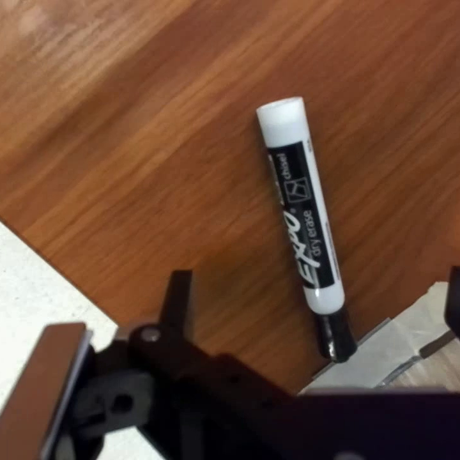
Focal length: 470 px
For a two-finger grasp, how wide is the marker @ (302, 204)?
1.8 centimetres
